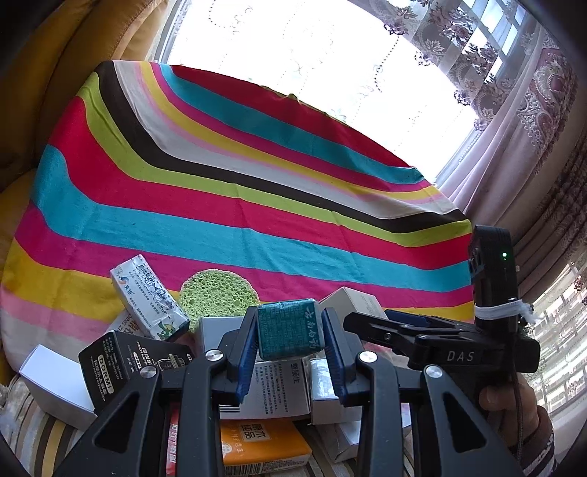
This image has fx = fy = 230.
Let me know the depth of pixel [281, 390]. 12.4 cm.
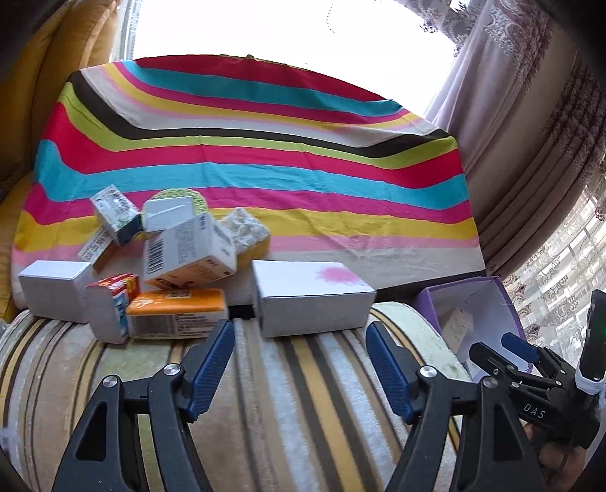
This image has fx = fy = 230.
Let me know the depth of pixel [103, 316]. 11.2 cm.
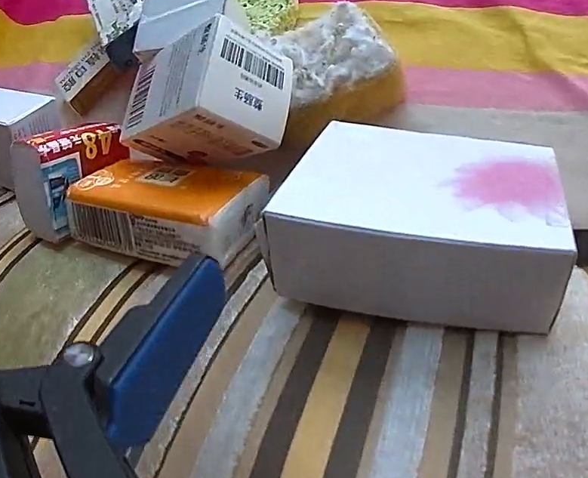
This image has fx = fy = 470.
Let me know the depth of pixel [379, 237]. 12.2 cm.
